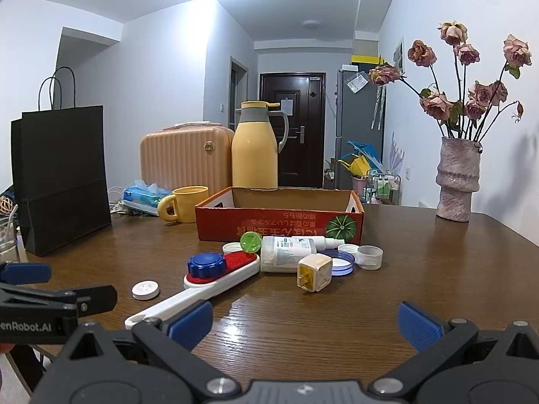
Q: Panning a tight window horizontally from the white-handled red brush seen at (214, 285) toward the yellow-white cube seen at (315, 273): is that a pan to the right or left?
A: right
Q: Trimming a strip off just one side edge, which side, right or left, would you crop to cut out the blue cap seen at (206, 264) but keep the yellow-white cube seen at (315, 273)?
A: left
